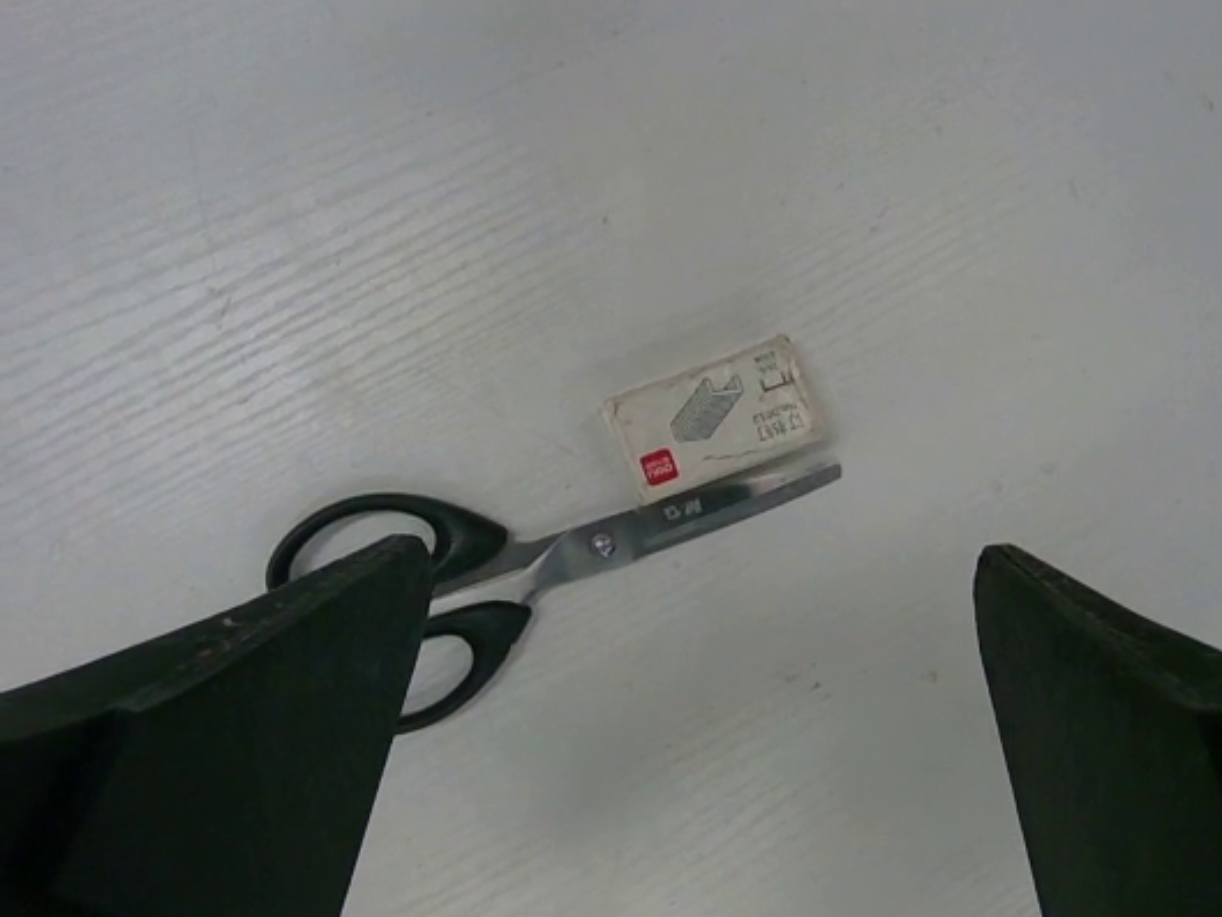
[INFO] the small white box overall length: 5.2 centimeters
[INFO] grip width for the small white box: 2.9 centimeters
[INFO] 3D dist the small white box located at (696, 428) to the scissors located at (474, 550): 6.8 centimeters
